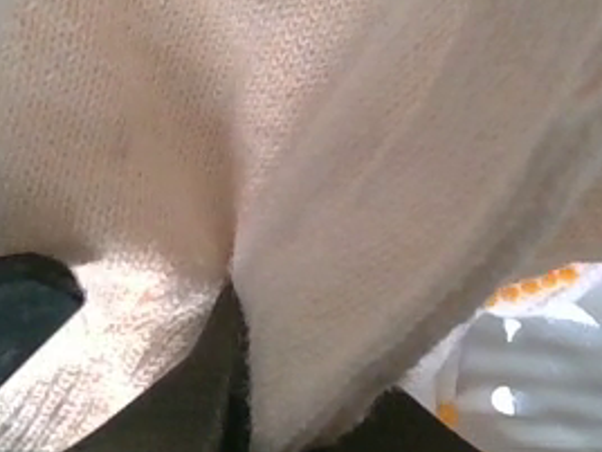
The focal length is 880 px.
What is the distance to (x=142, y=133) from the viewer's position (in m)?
0.136

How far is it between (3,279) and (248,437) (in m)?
0.050

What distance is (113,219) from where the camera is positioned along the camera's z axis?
13.9 centimetres

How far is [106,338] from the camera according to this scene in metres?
0.151

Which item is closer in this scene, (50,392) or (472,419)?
(50,392)

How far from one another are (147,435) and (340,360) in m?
0.022

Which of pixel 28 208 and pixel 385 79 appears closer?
pixel 385 79

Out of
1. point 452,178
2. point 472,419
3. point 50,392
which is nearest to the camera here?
point 452,178

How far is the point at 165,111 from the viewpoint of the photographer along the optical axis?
13.5 centimetres

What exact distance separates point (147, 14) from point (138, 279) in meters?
0.043

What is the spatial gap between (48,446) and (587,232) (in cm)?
10.5

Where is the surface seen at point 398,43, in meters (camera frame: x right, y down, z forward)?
(0.013, -0.023, 0.112)

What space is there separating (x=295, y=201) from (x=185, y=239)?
0.093 ft

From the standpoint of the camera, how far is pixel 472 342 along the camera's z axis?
19.1 centimetres

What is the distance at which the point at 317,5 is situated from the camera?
123 mm

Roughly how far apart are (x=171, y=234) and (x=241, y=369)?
4.4cm

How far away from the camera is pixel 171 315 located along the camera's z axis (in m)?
0.148

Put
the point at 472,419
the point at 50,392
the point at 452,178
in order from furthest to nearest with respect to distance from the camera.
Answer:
the point at 472,419, the point at 50,392, the point at 452,178

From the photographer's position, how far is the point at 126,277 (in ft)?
0.474

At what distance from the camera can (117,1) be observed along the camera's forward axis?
12.8cm

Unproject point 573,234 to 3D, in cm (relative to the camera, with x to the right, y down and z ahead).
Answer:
(3.4, 0.1, 11.0)

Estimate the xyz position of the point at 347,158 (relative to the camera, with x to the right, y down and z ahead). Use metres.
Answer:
(0.006, -0.009, 0.113)
